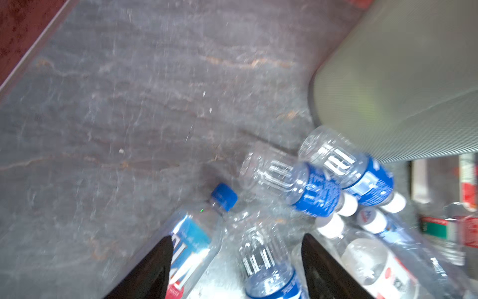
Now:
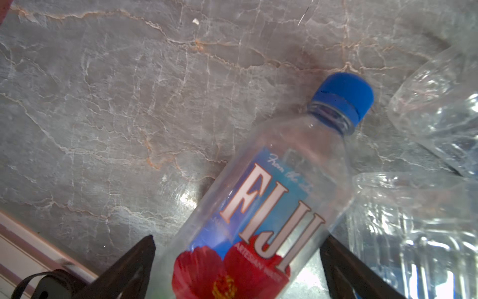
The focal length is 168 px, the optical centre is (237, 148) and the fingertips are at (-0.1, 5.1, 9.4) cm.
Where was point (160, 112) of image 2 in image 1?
[100, 215]
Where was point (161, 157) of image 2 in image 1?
[104, 248]
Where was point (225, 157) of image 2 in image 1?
[153, 231]
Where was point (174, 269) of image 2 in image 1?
out of view
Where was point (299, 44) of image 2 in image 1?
[189, 151]
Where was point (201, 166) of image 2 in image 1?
[137, 243]
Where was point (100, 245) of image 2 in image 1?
out of view
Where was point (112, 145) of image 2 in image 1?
[59, 253]
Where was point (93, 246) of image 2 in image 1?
out of view
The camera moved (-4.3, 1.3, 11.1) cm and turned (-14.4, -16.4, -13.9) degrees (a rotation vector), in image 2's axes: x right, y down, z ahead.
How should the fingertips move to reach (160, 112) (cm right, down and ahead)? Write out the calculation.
Match in image 1: (100, 215)
Lens distortion: small, but non-square pixels can throw off triangulation
Estimated depth: about 14.5 cm
Right of the camera: about -6.6 cm
Down from the camera: about -2.9 cm
From the fingertips = (right, down, depth) - fingertips = (-6.6, -2.9, 14.5) - (-0.1, 5.1, 9.4) = (-6.5, -8.0, 5.1) cm
Would closing now pinch that exact spot? no
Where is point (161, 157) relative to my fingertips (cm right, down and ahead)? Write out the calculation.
Match in image 1: (104, 248)
Lens distortion: small
Corrected for the turn = (104, 248) rotated by (14.4, 16.4, 13.9) degrees = (165, 166)
Parallax in y = 166 - 157 = 9 px, too small to triangulate
Estimated depth: about 14.5 cm
Right of the camera = (x - centre x) * depth / focal length = (161 - 237) * 14.5 / 168 = -6.6 cm
Down from the camera = (y - centre y) * depth / focal length = (157 - 148) * 14.5 / 168 = 0.8 cm
From the fingertips = (right, down, depth) - fingertips = (-6.6, 0.8, 14.5) - (-0.1, 5.1, 9.4) = (-6.5, -4.3, 5.1) cm
Would closing now pinch that exact spot? no
